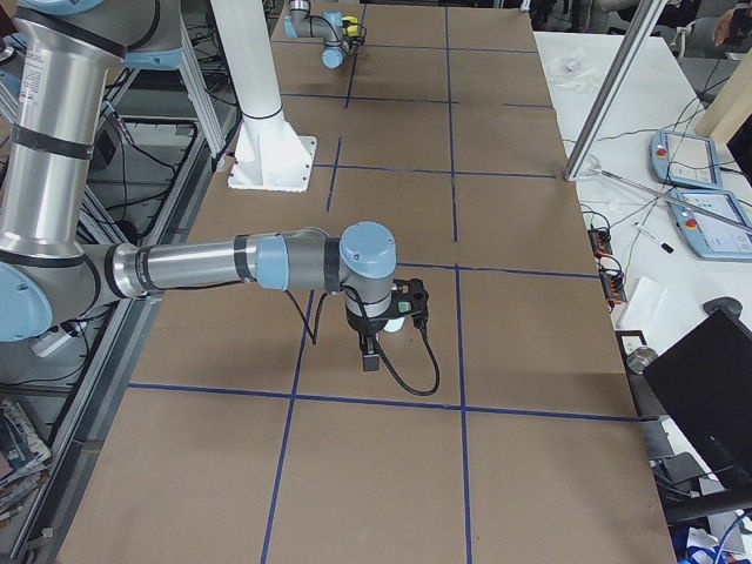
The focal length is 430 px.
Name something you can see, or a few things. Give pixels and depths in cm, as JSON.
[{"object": "black monitor", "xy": [706, 380], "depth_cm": 82.2}, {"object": "clear plastic bag", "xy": [570, 72], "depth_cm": 196.2}, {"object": "aluminium frame post", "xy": [645, 20], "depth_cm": 101.6}, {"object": "stack of books", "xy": [24, 455], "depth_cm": 152.5}]
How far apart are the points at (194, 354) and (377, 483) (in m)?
0.545
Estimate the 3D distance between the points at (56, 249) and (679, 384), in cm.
113.2
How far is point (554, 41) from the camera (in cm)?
218.5
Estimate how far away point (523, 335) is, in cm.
111.9
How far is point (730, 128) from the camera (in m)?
1.649
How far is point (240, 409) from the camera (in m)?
1.006
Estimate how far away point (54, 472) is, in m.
1.623
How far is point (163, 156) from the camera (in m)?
2.604
